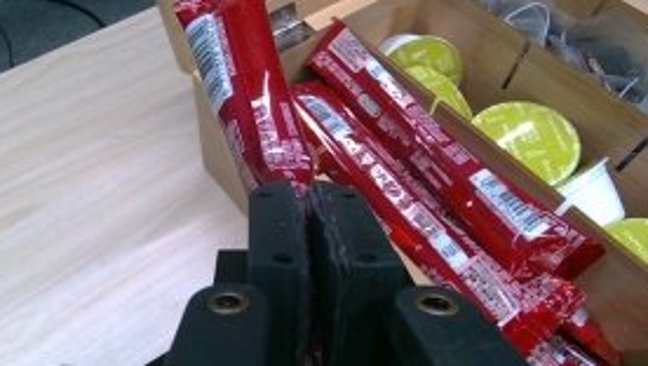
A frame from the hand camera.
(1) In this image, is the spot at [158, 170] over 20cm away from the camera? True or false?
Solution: true
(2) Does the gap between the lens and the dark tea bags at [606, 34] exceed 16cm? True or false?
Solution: true
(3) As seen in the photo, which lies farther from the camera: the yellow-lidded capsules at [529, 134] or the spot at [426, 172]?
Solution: the yellow-lidded capsules at [529, 134]
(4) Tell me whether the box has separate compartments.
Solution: Yes, the box is divided into separate compartments.
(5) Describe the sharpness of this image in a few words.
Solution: Slightly soft, low resolution
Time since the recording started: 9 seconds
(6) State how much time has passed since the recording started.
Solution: 9 seconds have passed since the recording started.
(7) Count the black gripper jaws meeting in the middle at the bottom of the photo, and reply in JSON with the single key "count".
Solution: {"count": 2}
